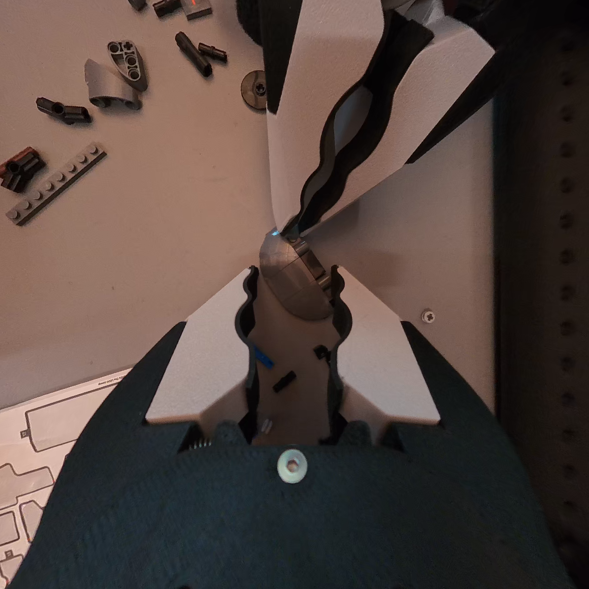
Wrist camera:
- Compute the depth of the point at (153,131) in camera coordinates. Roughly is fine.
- About 15cm from the camera.
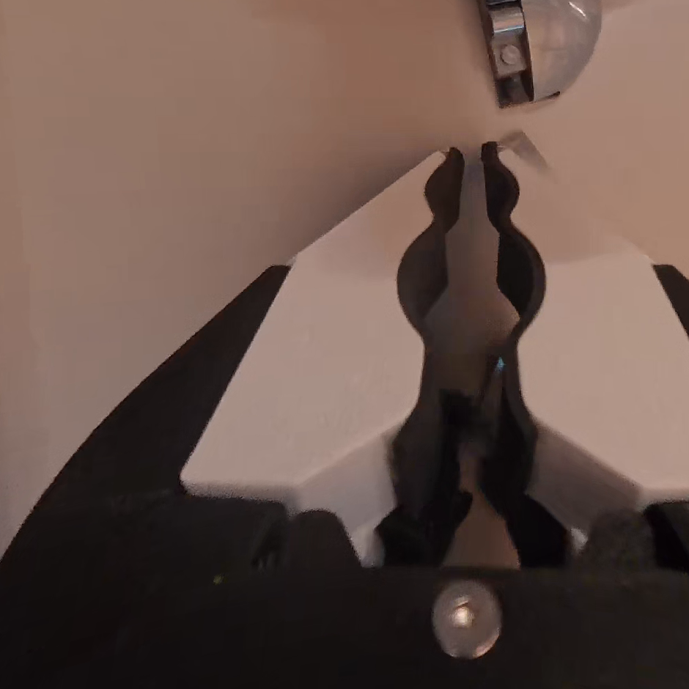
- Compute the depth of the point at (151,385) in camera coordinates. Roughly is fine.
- About 8cm from the camera.
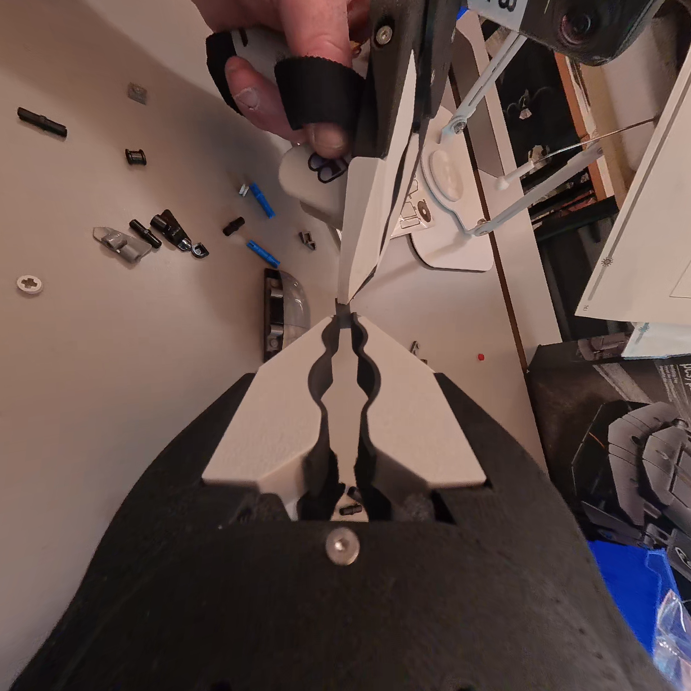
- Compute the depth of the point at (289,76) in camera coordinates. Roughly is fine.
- About 12cm from the camera.
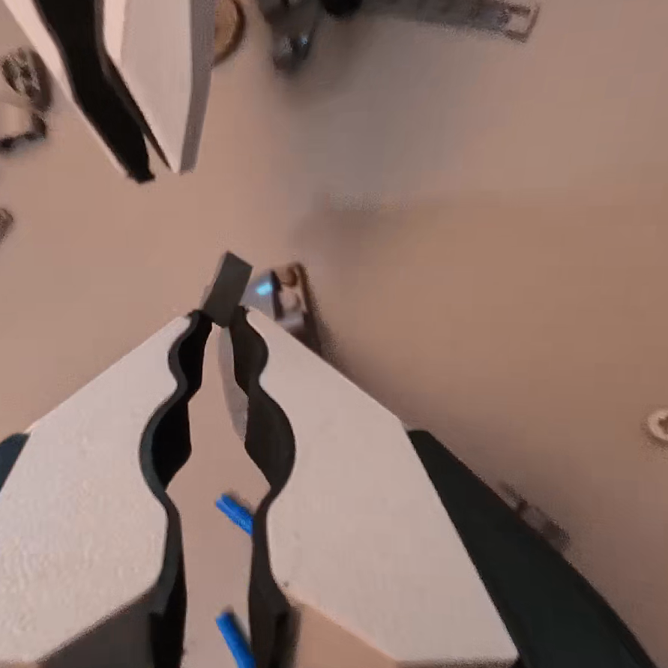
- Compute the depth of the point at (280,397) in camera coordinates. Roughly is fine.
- About 10cm from the camera.
